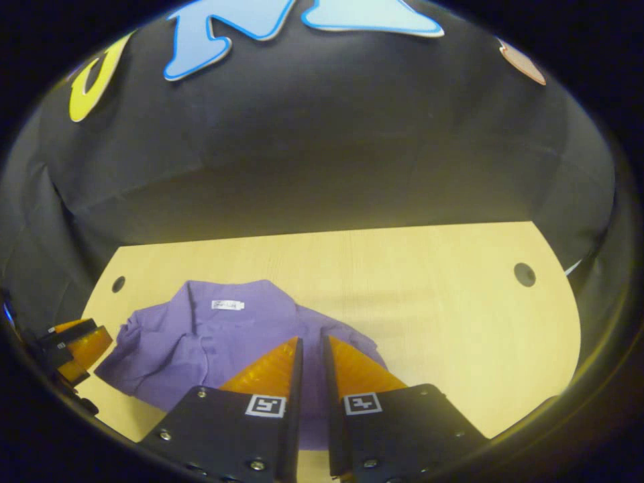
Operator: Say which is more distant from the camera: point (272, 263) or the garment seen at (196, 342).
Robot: Point (272, 263)
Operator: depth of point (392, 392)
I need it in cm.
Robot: 6.7 centimetres
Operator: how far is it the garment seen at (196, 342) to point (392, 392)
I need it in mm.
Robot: 304 millimetres
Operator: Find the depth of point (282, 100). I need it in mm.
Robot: 216 millimetres
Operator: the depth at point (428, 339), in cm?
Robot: 22.7 centimetres
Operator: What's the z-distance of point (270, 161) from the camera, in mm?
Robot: 292 millimetres
